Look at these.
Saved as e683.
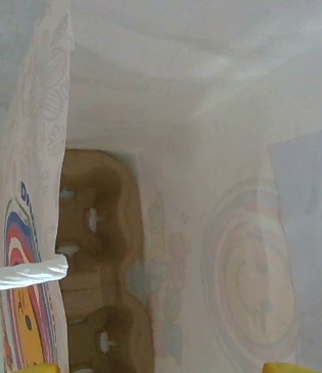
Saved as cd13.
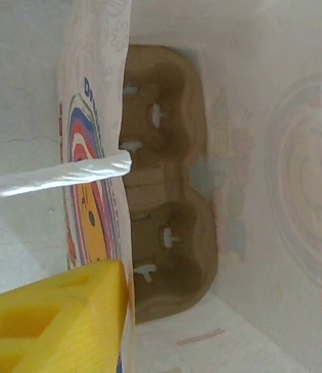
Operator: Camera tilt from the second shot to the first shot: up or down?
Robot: up
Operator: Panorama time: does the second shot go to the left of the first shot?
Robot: yes
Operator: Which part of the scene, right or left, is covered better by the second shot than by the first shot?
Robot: left
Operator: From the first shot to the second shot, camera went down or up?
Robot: down
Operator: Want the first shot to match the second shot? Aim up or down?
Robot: down
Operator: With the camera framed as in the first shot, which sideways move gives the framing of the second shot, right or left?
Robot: left
